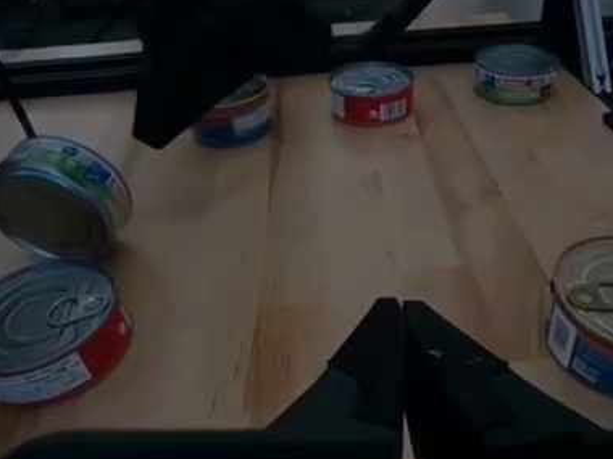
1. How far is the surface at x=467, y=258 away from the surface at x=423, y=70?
0.336 meters
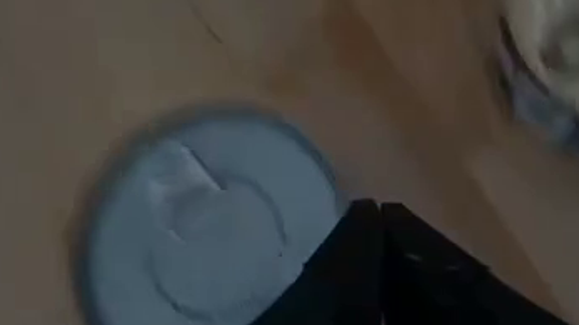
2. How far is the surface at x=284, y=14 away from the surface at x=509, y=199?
0.108 meters
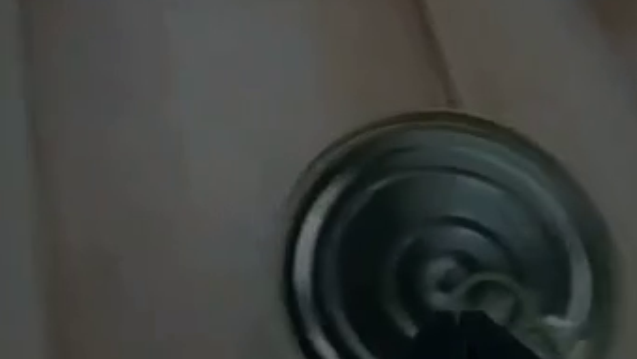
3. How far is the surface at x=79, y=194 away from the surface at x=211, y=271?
0.047 meters
